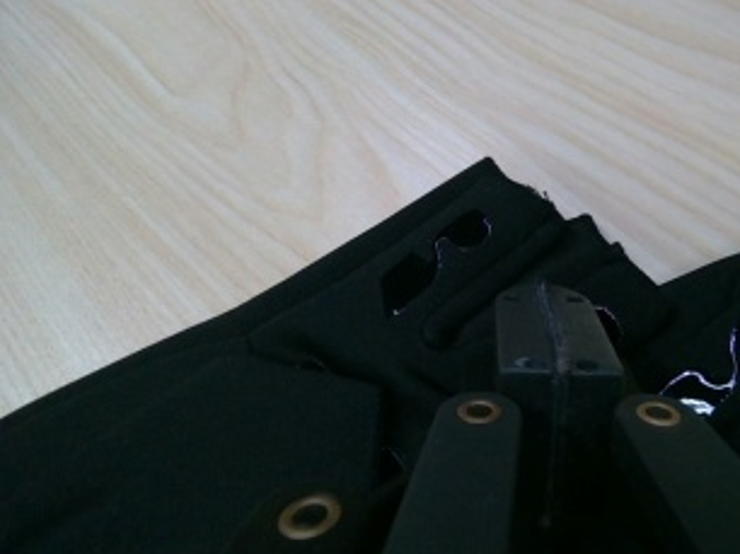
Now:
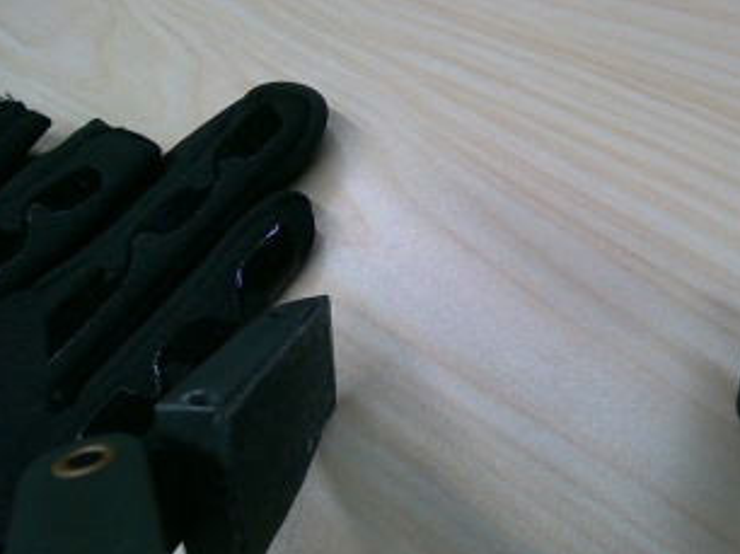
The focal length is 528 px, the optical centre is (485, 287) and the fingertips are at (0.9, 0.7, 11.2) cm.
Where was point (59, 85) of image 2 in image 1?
[199, 142]
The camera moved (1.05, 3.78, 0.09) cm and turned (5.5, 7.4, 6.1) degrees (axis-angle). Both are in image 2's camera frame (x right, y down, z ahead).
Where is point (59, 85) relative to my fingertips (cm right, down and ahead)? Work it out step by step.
Same point in image 1: (199, 142)
Lens distortion: small
Without the rotation = (199, 142) rotated by (-5.5, -7.4, -6.1) degrees = (98, 222)
Shift in y = 222 - 85 = 137 px
Pixels from centre = 222 - 287 = -65 px
Depth = (focal length * move down - pixels from centre * move ahead) / shift = (528 * 3.78 - (-65) * 0.09) / 137 = (1995.84 - (-5.85)) / 137 = 2001.69 / 137 = 14.6 cm
Right of the camera ≈ -11.9 cm
Down from the camera ≈ -5.7 cm
Offset = (right, down, depth) - fingertips = (-11.9, -5.7, 14.6) - (0.9, 0.7, 11.2) = (-12.8, -6.4, 3.4) cm
Between the fingers? no
